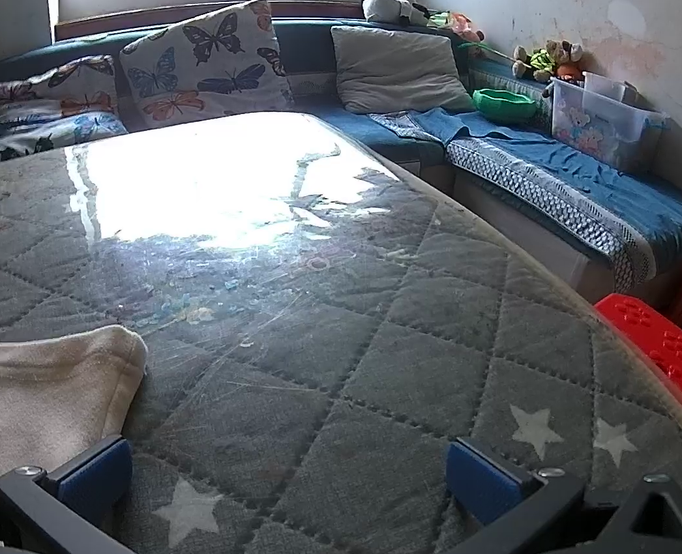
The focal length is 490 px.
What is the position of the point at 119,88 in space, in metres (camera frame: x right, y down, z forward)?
(-0.829, -0.754, 1.639)

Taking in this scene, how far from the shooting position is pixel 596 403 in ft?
0.61

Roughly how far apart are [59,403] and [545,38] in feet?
7.91

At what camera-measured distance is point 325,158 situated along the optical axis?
0.40m

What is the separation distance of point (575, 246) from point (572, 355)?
115.4 cm

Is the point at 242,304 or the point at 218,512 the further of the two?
the point at 242,304

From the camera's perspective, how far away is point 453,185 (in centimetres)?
169.0

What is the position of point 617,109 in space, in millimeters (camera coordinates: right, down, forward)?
(1002, -620, 1473)

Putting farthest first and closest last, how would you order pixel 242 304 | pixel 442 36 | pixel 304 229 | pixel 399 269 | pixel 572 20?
pixel 442 36 → pixel 572 20 → pixel 304 229 → pixel 399 269 → pixel 242 304

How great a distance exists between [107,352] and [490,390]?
15.2cm

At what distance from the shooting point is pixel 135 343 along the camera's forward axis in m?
0.17

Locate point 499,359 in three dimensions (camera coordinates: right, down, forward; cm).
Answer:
(7.0, 3.5, 20.4)

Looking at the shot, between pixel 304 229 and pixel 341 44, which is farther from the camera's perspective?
pixel 341 44

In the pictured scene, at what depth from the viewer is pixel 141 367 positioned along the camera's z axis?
0.575 ft

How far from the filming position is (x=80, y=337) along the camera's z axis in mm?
172

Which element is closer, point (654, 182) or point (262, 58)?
point (654, 182)

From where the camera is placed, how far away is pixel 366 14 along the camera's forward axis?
83.54 inches

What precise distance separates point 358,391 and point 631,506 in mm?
125

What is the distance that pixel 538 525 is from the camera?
0.07m

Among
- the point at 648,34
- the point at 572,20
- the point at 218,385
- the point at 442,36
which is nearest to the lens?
the point at 218,385

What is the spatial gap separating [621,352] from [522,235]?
4.197 feet

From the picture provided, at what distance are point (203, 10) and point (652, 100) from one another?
6.692ft

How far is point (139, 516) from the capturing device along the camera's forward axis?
12.8 centimetres
